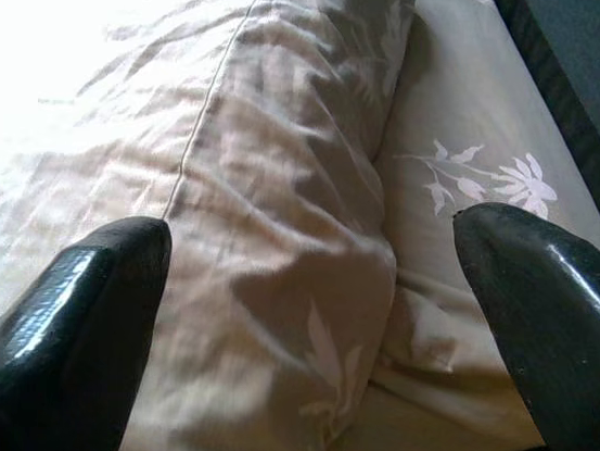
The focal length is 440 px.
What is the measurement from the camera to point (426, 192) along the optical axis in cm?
32.4

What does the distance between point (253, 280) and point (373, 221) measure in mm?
110

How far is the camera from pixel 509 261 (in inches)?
3.12

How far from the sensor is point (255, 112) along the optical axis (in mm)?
212

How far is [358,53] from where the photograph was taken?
0.295 metres

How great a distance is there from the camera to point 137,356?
0.081 meters

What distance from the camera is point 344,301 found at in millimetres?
202

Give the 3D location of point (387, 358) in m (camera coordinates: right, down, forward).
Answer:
(0.051, 0.077, 0.250)

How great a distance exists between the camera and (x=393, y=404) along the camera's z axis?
0.805 feet

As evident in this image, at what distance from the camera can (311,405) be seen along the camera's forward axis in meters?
0.178

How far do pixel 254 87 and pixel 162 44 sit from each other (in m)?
0.075

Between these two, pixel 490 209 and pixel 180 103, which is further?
pixel 180 103

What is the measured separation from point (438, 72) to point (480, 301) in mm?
363

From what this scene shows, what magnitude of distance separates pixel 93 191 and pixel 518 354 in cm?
18.1

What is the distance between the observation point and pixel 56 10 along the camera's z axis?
30.8 cm

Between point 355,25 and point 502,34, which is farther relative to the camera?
point 502,34

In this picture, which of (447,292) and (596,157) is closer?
(447,292)

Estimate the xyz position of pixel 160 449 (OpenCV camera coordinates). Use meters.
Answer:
(-0.044, 0.071, 0.138)

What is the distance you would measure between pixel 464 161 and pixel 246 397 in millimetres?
265

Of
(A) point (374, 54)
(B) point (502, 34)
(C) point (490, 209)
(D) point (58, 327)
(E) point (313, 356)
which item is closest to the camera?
(D) point (58, 327)

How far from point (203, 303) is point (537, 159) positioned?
0.985 feet

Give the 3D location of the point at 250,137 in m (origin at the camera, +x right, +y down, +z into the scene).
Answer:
(-0.023, -0.041, 0.204)

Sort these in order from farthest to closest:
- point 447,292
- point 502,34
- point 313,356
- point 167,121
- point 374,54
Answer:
point 502,34 → point 374,54 → point 447,292 → point 167,121 → point 313,356
